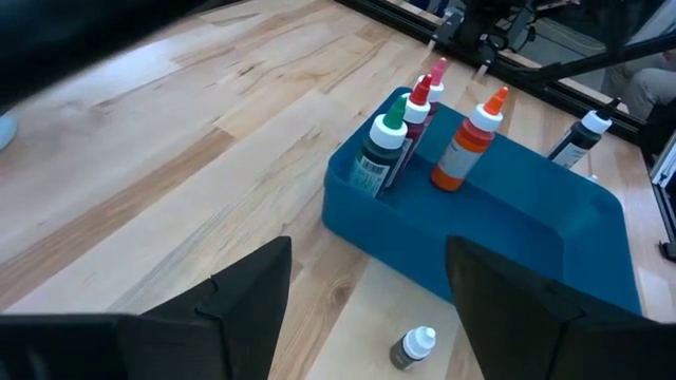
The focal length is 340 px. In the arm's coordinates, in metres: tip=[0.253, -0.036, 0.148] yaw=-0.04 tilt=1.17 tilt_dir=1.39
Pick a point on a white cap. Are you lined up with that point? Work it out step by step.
White cap: pixel (388, 137)
Going straight down, the gripper lands: below the picture
Offset right in the picture ≈ 0.044 m
Offset up in the picture ≈ 0.152 m
Picture right, in the arm's axes = (cos(yaw), sin(yaw)) = (cos(-0.04), sin(-0.04)) = (0.999, -0.040)
Picture up, in the arm's axes = (-sin(yaw), cos(yaw)) = (0.040, 0.999)
Move = offset right × picture right + offset up × picture up = 0.044 × (0.999, -0.040) + 0.152 × (0.040, 0.999) = (0.050, 0.150) m
Target = tip + move = (0.253, -0.036) + (0.050, 0.150) = (0.303, 0.114) m
Distance to move = √(0.050² + 0.150²) = 0.158 m
Lined up (within 0.02 m)? 0.158 ≥ 0.02, so no
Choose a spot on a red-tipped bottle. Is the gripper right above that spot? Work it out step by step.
Red-tipped bottle: pixel (416, 103)
Going straight down, the gripper lands: below the picture
Offset right in the picture ≈ 0.071 m
Offset up in the picture ≈ 0.201 m
Picture right, in the arm's axes = (cos(yaw), sin(yaw)) = (cos(-0.04), sin(-0.04)) = (0.999, -0.040)
Picture up, in the arm's axes = (-sin(yaw), cos(yaw)) = (0.040, 0.999)
Move = offset right × picture right + offset up × picture up = 0.071 × (0.999, -0.040) + 0.201 × (0.040, 0.999) = (0.079, 0.198) m
Target = tip + move = (0.253, -0.036) + (0.079, 0.198) = (0.332, 0.162) m
Distance to move = √(0.079² + 0.198²) = 0.213 m
Lined up (within 0.02 m)? 0.213 ≥ 0.02, so no
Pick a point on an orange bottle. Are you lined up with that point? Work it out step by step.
Orange bottle: pixel (475, 135)
Going straight down, the gripper lands: below the picture
Offset right in the picture ≈ 0.145 m
Offset up in the picture ≈ 0.210 m
Picture right, in the arm's axes = (cos(yaw), sin(yaw)) = (cos(-0.04), sin(-0.04)) = (0.999, -0.040)
Picture up, in the arm's axes = (-sin(yaw), cos(yaw)) = (0.040, 0.999)
Move = offset right × picture right + offset up × picture up = 0.145 × (0.999, -0.040) + 0.210 × (0.040, 0.999) = (0.153, 0.204) m
Target = tip + move = (0.253, -0.036) + (0.153, 0.204) = (0.406, 0.168) m
Distance to move = √(0.153² + 0.204²) = 0.255 m
Lined up (within 0.02 m)? 0.255 ≥ 0.02, so no
